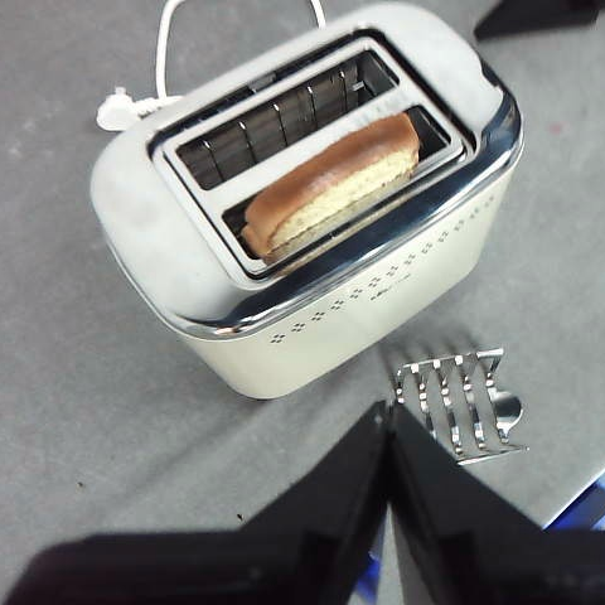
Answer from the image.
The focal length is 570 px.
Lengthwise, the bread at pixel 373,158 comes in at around 10.9 centimetres.
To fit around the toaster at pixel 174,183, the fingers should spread 24.8 centimetres.
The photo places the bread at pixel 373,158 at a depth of 30.0 centimetres.
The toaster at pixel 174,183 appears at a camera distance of 32.6 centimetres.
